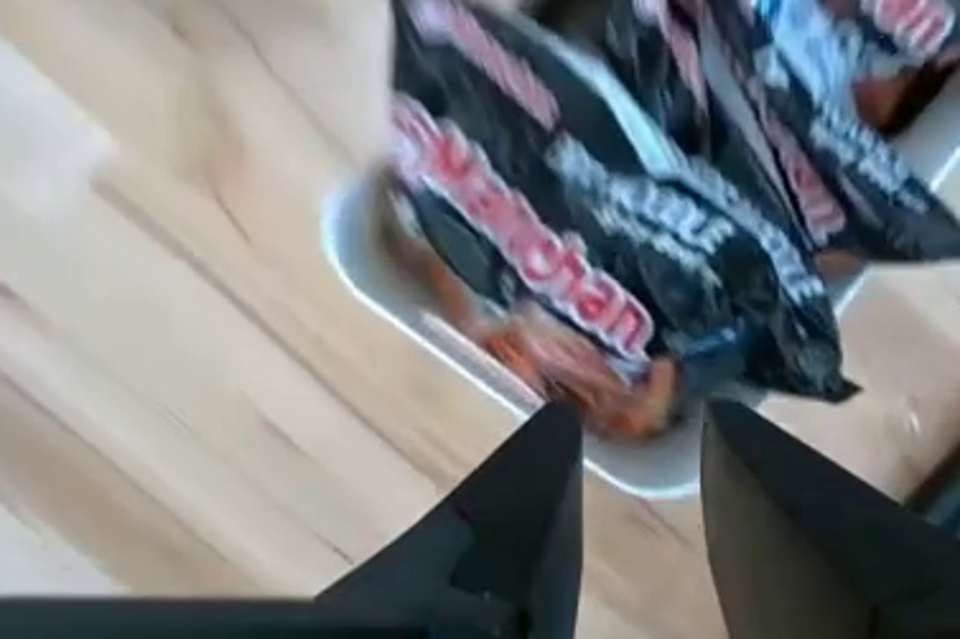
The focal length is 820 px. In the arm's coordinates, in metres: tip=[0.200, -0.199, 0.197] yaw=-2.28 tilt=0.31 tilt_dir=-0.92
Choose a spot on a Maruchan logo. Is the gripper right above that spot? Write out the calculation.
Maruchan logo: at (441, 164)
Spot straight below the gripper: (579, 344)
Offset right in the picture ≈ -0.035 m
Offset up in the picture ≈ 0.046 m
Picture right, in the arm's axes = (cos(yaw), sin(yaw)) = (cos(-2.28), sin(-2.28)) = (-0.651, -0.759)
Picture up, in the arm's axes = (-sin(yaw), cos(yaw)) = (0.759, -0.651)
Move = offset right · picture right + offset up · picture up = -0.035 · (-0.651, -0.759) + 0.046 · (0.759, -0.651) = (0.058, -0.003) m
Goal = tip + move = (0.200, -0.199) + (0.058, -0.003) = (0.258, -0.202) m
Length of the move = √(0.058² + (-0.003)²) = 0.058 m
Lined up (within 0.02 m)? 0.058 ≥ 0.02, so no
